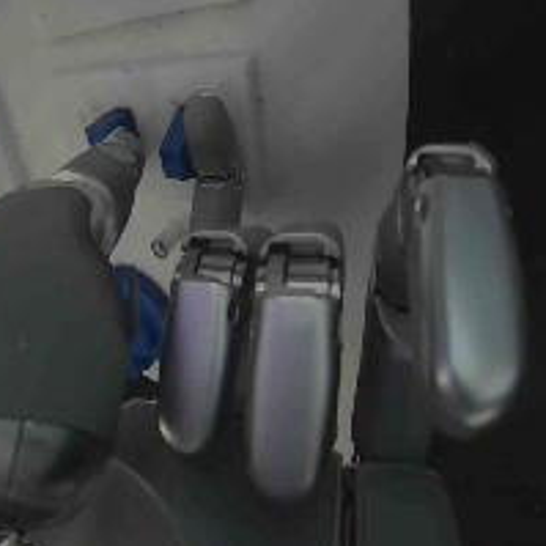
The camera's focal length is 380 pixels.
<question>i need the depth for the spot at pixel (37, 102)
Round it. Don't use digits.</question>
<answer>seventeen centimetres</answer>
<question>Pick the nearer of the spot at pixel (45, 127) and the spot at pixel (193, 152).</question>
<answer>the spot at pixel (193, 152)</answer>
<question>Does the spot at pixel (174, 226) lie farther from the camera than the spot at pixel (404, 152)? Answer yes or no.</question>
<answer>yes</answer>
